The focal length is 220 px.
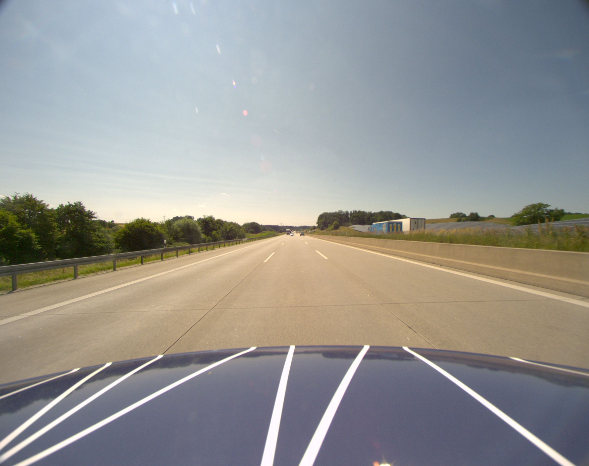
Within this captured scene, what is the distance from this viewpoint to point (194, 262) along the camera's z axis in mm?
13577

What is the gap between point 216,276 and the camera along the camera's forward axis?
8890mm

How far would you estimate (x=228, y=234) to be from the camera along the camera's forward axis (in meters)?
62.1

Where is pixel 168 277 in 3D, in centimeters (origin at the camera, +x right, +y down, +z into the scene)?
(-520, 183, 901)

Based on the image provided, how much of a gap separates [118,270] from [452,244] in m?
16.6

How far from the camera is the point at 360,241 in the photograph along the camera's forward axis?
20.4 meters

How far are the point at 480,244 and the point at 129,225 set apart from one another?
179 feet

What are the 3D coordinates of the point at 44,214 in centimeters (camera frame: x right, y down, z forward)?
(-4101, -301, 3567)

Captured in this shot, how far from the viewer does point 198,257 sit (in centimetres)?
1702

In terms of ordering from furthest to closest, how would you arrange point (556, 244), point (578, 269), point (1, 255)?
1. point (1, 255)
2. point (556, 244)
3. point (578, 269)

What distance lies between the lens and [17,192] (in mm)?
35124

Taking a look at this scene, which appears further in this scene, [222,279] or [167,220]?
[167,220]

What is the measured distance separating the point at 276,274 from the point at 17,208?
49615mm

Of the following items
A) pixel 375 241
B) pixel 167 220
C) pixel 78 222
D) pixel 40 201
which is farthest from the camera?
pixel 167 220

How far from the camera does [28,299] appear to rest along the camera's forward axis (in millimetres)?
6300

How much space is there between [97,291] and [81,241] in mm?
48922

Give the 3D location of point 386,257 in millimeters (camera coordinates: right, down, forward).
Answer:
(5584, 1452, 13296)

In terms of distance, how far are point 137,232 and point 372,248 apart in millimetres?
46241

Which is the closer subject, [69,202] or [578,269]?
[578,269]

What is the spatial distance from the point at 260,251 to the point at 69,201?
4327cm

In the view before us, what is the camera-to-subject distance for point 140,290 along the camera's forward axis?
7049 millimetres

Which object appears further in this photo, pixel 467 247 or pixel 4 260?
pixel 4 260

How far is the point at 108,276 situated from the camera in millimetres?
9764
